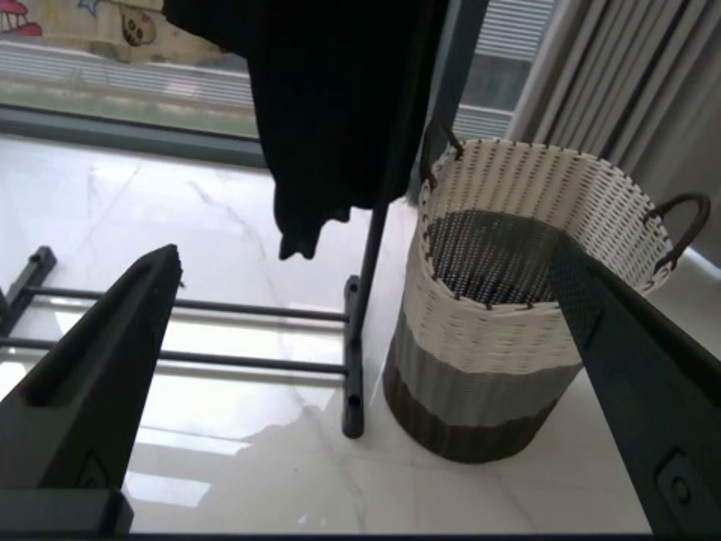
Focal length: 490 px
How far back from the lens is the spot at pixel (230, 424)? 39.3 inches
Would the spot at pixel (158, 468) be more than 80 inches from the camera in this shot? No
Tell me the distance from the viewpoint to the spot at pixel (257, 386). 42.6 inches
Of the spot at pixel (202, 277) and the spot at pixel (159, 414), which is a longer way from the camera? The spot at pixel (202, 277)
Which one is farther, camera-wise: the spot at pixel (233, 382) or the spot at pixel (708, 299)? The spot at pixel (708, 299)
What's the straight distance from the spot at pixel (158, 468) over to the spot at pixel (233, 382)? 9.5 inches
